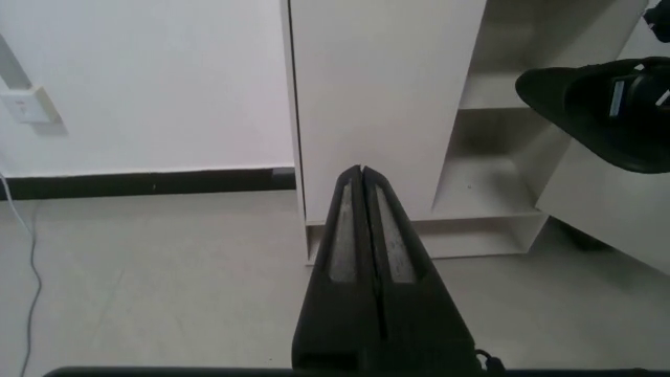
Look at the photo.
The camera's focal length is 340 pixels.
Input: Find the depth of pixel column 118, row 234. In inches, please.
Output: Roughly 28.0 in from the viewpoint.
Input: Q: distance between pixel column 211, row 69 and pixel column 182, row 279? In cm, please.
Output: Just about 39.8 cm.
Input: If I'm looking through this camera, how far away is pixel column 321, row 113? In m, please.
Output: About 0.447 m.
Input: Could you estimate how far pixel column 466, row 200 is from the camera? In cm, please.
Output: Pixel column 466, row 200 sits about 62.1 cm away.
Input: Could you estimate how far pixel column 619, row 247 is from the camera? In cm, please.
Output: Roughly 54.3 cm from the viewpoint.
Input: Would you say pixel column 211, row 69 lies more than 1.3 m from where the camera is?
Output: No
